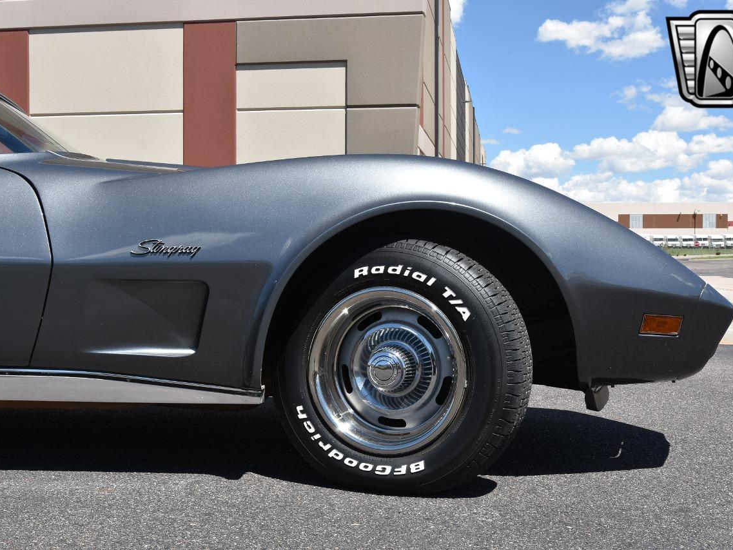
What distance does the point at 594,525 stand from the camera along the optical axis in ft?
6.64

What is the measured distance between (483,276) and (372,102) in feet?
30.6

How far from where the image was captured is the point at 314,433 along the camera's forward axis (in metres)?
2.28

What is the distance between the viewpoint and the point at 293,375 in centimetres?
229

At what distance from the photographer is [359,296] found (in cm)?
228

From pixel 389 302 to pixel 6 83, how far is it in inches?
458

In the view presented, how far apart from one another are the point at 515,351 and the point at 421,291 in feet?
1.10

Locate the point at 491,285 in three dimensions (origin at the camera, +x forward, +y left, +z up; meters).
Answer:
(2.19, -0.38, -0.03)

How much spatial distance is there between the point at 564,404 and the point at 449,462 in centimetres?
186

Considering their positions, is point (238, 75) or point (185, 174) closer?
point (185, 174)

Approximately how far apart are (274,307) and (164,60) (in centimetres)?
1021

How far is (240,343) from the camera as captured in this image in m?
2.26

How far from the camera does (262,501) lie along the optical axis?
2206 mm

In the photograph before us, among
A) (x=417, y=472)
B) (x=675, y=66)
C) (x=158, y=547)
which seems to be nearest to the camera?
(x=158, y=547)

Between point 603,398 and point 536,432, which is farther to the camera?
point 536,432

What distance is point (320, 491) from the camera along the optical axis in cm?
232

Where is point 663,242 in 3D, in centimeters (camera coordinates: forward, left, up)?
(7382, -3038, 329)

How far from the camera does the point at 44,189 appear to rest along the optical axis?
2384 millimetres

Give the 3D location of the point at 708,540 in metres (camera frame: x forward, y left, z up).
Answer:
(1.91, -0.90, -0.70)

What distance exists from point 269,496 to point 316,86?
9.73 metres

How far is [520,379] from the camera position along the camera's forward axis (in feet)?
7.07

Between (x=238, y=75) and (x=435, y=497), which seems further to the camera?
(x=238, y=75)

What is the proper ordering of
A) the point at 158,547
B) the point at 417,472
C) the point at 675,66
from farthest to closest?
the point at 675,66, the point at 417,472, the point at 158,547
